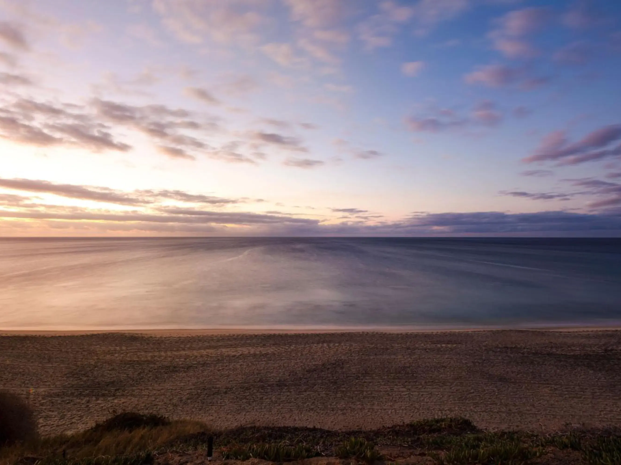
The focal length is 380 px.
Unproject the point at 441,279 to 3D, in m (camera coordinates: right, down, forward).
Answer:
(17.40, 6.36, 50.64)

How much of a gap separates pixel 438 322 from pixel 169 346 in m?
17.7

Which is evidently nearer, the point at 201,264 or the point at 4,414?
the point at 4,414

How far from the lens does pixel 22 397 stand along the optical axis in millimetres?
11461

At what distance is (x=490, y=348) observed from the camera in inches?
685

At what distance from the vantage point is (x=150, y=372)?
14.0 meters

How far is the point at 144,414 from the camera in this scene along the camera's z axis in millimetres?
9383

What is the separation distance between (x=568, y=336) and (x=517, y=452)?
18.0m

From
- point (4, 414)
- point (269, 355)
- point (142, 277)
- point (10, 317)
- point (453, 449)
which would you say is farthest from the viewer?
point (142, 277)

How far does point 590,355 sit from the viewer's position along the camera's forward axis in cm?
1629

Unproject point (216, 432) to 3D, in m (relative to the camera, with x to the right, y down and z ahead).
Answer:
(-2.03, 4.34, 8.16)

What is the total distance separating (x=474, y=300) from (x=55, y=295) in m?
40.8

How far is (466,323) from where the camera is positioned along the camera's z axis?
25.9m

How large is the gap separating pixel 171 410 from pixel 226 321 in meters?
16.2

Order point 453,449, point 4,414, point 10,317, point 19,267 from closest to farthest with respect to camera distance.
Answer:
point 453,449 → point 4,414 → point 10,317 → point 19,267

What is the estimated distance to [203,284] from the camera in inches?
1807

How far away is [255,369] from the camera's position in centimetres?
1426

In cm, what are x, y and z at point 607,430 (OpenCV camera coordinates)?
(573, 384, 738)

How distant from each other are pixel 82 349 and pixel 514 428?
56.6ft

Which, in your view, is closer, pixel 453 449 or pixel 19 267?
pixel 453 449

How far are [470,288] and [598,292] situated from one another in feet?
43.1

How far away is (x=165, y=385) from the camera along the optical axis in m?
12.8

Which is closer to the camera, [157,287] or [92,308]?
[92,308]
